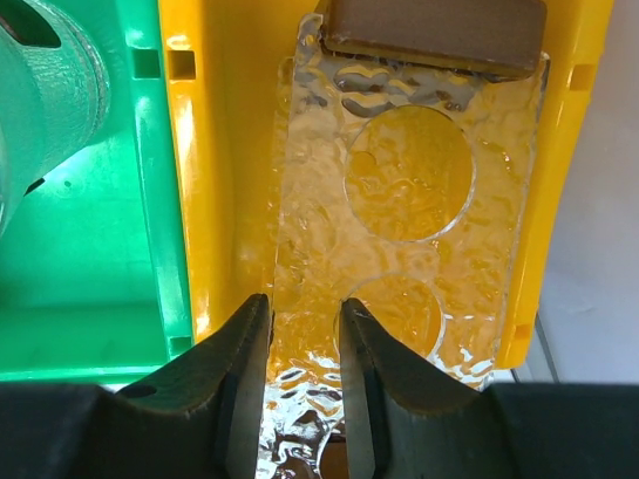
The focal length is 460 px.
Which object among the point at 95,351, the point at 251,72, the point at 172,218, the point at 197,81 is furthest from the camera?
the point at 95,351

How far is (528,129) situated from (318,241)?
72mm

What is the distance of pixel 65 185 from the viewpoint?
0.200 m

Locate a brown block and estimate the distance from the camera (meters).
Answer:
(437, 22), 0.117 meters

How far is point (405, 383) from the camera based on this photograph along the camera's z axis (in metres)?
0.078

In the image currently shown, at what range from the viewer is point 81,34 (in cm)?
16.4

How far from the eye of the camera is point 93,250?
213 mm

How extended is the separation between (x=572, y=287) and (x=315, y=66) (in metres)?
0.210

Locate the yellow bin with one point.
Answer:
[215,145]

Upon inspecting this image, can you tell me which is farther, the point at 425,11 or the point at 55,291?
the point at 55,291

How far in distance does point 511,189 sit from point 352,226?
53 mm

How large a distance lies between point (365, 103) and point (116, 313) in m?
0.161

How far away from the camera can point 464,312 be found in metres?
0.151

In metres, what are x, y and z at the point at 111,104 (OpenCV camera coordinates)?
(-0.086, -0.056, 0.189)

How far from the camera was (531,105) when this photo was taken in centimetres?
13.8

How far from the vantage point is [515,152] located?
142mm

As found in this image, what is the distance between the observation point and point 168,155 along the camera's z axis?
12.4 centimetres

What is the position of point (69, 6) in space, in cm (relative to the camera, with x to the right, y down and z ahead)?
(-9.3, -8.7, 17.1)

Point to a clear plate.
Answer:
[314, 169]

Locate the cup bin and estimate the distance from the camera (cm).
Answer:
(115, 262), 21.7 cm

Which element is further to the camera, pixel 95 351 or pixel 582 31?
pixel 95 351
